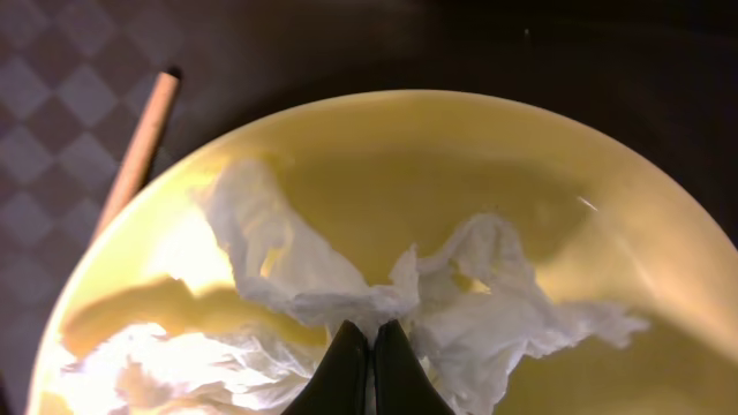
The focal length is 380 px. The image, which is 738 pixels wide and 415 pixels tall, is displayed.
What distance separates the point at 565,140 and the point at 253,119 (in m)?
0.075

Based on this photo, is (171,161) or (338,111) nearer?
(338,111)

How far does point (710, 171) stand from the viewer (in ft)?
0.332

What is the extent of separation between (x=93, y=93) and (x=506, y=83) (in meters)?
0.107

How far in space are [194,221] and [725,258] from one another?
0.398 ft

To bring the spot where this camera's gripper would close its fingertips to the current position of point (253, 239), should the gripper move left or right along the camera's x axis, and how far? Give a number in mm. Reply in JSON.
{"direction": "left", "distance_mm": 27}

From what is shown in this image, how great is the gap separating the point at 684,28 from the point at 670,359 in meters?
0.085

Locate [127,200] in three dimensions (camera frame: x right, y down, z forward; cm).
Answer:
(-6.3, -0.2, 9.9)

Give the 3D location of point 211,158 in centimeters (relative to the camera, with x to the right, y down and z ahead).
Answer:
(-3.3, -1.0, 8.1)

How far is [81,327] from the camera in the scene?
0.087m

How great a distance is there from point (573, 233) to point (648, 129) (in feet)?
0.119

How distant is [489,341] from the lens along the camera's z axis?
0.080 meters

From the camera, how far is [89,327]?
8.8 centimetres

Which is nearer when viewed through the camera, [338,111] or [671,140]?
[338,111]

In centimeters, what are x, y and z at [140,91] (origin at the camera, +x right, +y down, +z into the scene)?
(-5.8, -2.9, 9.5)

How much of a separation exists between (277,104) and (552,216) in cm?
7.6

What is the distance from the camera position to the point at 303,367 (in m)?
0.089

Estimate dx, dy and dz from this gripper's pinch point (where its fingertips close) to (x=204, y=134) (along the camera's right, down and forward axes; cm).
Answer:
(-4.2, -5.4, 0.3)

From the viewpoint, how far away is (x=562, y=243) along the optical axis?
95mm

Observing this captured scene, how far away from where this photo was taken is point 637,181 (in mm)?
84

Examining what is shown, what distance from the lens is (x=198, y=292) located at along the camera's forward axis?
0.093 meters

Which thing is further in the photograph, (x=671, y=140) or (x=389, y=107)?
(x=671, y=140)

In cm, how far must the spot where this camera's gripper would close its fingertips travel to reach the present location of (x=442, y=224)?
3.6

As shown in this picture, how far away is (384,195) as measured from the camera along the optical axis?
9.2cm
